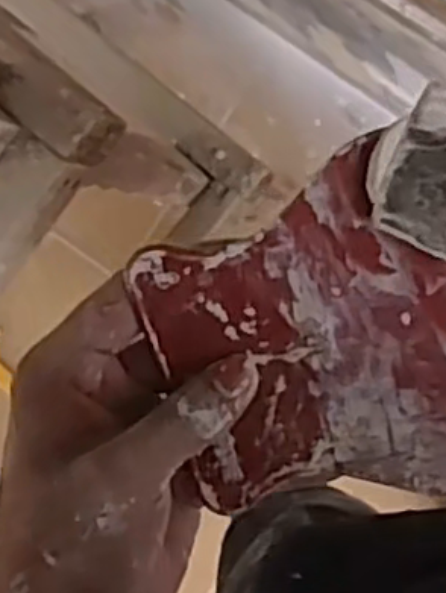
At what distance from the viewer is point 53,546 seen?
0.947 feet

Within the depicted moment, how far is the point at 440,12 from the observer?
2.993ft

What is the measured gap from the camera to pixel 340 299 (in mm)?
311

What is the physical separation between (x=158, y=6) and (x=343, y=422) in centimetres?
129.6

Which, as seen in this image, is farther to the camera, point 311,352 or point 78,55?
point 78,55

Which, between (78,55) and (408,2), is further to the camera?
(78,55)

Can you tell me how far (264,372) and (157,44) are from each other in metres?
1.289

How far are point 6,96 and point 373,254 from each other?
0.463m

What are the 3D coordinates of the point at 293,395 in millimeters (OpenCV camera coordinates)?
(24, 33, 319)

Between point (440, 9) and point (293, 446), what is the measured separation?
0.695 m

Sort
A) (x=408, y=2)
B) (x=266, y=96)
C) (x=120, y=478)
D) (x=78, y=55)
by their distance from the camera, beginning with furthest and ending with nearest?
(x=266, y=96) > (x=78, y=55) > (x=408, y=2) > (x=120, y=478)

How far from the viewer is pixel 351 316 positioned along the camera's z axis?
31.2 centimetres

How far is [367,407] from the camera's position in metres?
0.316

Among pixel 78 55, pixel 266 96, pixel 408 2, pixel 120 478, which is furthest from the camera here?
pixel 266 96

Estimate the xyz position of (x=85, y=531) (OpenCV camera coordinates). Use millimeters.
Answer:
(-40, 70, 286)

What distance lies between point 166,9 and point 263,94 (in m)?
0.198

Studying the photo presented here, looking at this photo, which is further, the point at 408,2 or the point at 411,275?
the point at 408,2

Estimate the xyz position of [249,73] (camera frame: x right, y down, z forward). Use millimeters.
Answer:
(42, -338, 1482)

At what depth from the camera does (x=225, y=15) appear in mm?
1466

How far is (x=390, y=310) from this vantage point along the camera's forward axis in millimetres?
311

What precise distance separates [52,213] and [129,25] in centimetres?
88.0

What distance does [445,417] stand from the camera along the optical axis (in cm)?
31.3

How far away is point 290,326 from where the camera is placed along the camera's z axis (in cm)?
31.5
